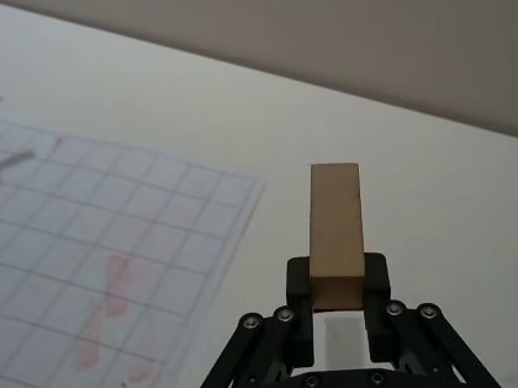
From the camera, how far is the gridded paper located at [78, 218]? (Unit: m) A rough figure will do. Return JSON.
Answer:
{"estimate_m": 0.32}
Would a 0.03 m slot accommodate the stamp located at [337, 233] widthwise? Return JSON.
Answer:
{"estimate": true}
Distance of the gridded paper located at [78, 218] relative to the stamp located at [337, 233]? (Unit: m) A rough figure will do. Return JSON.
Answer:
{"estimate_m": 0.23}
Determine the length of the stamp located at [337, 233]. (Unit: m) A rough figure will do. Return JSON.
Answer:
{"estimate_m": 0.05}
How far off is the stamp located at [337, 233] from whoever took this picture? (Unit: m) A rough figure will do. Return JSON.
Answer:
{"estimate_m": 0.16}
